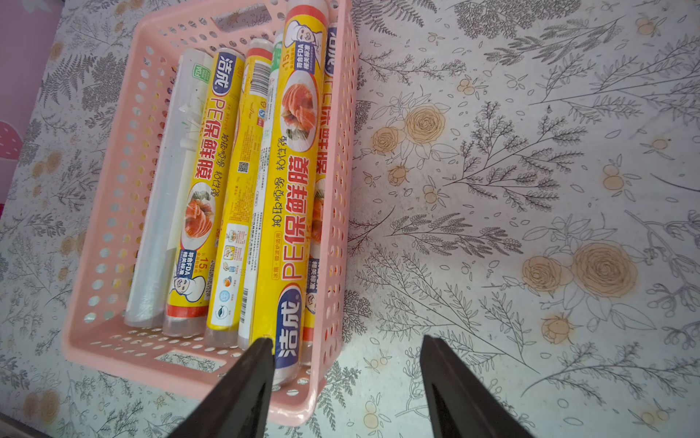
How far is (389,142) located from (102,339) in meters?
0.34

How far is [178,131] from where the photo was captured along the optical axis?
0.29 meters

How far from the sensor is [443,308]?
214 millimetres

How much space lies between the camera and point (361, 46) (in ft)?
0.94

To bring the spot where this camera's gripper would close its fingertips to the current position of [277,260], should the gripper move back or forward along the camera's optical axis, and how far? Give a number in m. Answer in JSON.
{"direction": "forward", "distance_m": 0.097}

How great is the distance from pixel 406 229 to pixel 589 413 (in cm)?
17.9

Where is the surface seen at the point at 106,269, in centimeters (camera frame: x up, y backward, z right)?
(-5.3, -25.9, -25.3)

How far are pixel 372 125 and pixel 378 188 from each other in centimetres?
6.7

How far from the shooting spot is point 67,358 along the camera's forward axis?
8.65 inches

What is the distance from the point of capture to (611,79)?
0.702 ft

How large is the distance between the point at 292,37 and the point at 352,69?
0.217 feet

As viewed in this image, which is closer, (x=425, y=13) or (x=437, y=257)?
(x=437, y=257)

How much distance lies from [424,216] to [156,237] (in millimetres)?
284

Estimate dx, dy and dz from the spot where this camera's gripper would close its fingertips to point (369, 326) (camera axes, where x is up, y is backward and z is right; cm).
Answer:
(-4.4, -13.2, 2.1)

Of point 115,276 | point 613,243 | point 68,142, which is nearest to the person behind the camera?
point 613,243

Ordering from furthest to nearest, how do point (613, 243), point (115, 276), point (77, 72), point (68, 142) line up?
point (77, 72), point (68, 142), point (115, 276), point (613, 243)

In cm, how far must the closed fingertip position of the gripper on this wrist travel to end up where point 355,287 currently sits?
14.2

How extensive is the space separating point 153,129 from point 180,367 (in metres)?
0.26

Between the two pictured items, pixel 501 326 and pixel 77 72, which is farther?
pixel 77 72

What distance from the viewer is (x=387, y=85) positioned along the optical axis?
270mm

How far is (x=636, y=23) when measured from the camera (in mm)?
218

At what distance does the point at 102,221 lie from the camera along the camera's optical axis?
257 mm

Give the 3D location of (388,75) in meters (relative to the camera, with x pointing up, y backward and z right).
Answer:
(0.145, -0.272, 0.047)

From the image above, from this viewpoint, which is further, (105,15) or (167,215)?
(105,15)

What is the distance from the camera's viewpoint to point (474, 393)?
2.60 inches

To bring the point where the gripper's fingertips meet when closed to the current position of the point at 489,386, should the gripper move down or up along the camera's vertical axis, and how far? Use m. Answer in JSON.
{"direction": "down", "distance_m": 0.076}

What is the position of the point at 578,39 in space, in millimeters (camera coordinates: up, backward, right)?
(152, -227, 216)
